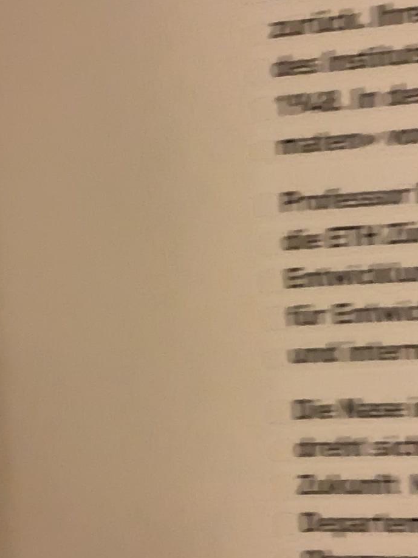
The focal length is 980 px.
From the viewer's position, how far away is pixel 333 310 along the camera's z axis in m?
0.83

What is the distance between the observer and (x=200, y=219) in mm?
844

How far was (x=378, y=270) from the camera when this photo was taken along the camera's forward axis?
0.83 meters

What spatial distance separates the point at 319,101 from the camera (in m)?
0.81

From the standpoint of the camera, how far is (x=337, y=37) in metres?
0.81

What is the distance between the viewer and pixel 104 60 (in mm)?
852

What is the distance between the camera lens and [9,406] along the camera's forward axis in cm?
90

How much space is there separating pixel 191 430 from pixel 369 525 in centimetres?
17

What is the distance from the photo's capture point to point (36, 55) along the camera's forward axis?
865 millimetres

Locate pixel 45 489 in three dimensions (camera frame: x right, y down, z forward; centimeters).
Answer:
(-15, 19, 89)

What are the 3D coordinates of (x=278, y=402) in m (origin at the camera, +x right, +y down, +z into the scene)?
(0.06, 0.11, 0.84)

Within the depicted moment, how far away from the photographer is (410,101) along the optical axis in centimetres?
80

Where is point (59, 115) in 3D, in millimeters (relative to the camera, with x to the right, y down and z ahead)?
(-132, -145, 865)
